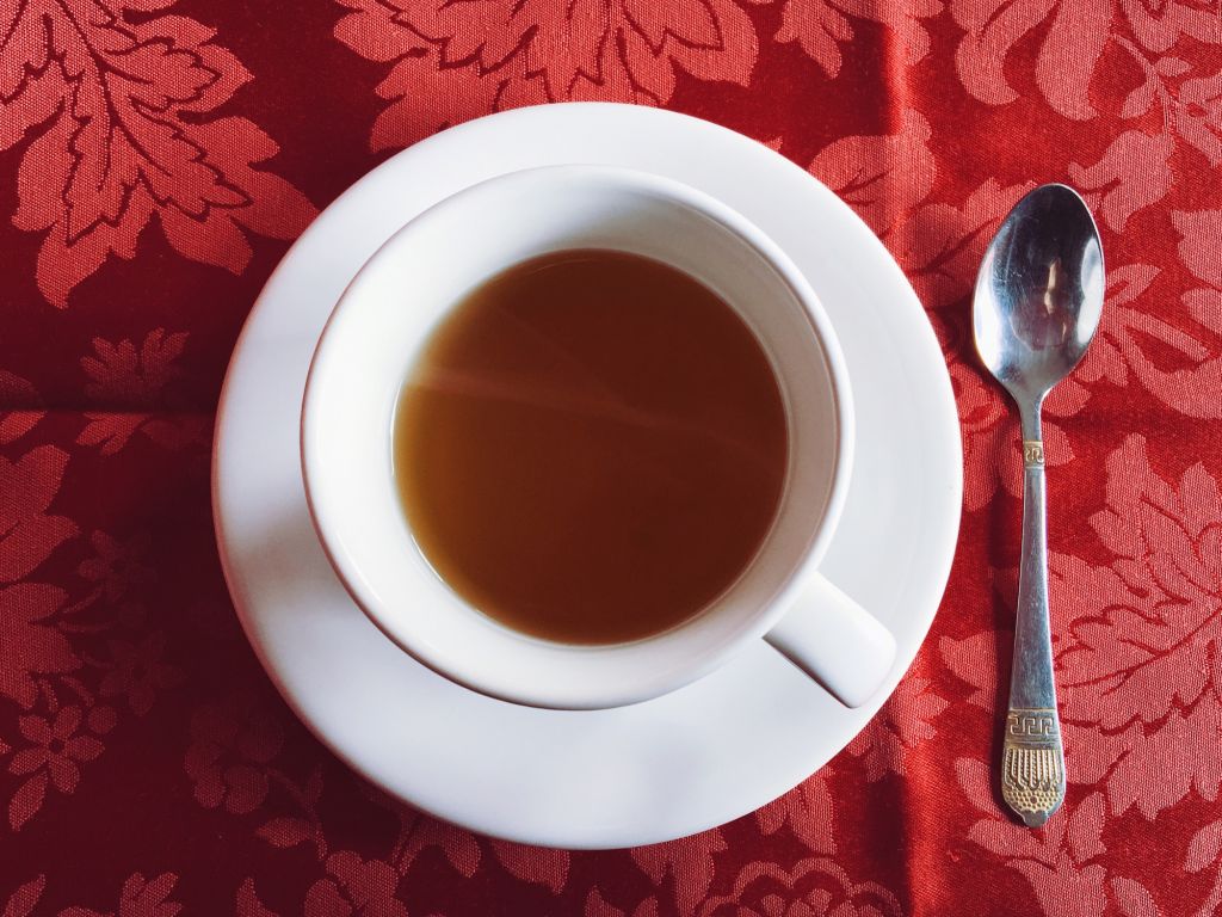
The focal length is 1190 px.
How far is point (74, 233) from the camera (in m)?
0.27
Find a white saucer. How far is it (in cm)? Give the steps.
Pixel: (622, 745)
Edges: (304, 720), (909, 287)
Apparent size = sqrt((909 - 304)^2 + (720 - 287)^2) = 744 px
Actual size ≈ 15.1 cm
Distance from the camera = focal length * actual size / apparent size = 1190 * 15.1 / 744 = 24.2 cm
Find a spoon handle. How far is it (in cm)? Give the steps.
Pixel: (1034, 662)
Edges: (1034, 412), (1034, 826)
Apparent size = 826 - 412 = 414 px
Actual size ≈ 9.2 cm
Distance from the camera = focal length * actual size / apparent size = 1190 * 9.2 / 414 = 26.4 cm
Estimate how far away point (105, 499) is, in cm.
26.4
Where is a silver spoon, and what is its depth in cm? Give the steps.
Pixel: (1031, 361)
Edges: (1031, 825), (1047, 185)
Apparent size = sqrt((1047 - 1031)^2 + (825 - 185)^2) = 640 px
Actual size ≈ 14.5 cm
Distance from the camera = focal length * actual size / apparent size = 1190 * 14.5 / 640 = 27.0 cm
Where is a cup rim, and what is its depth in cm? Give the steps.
Pixel: (729, 644)
Edges: (363, 609), (818, 301)
Apparent size = sqrt((818 - 363)^2 + (609 - 301)^2) = 549 px
Actual size ≈ 9.4 cm
Distance from the camera = focal length * actual size / apparent size = 1190 * 9.4 / 549 = 20.4 cm
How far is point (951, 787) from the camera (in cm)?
26.5
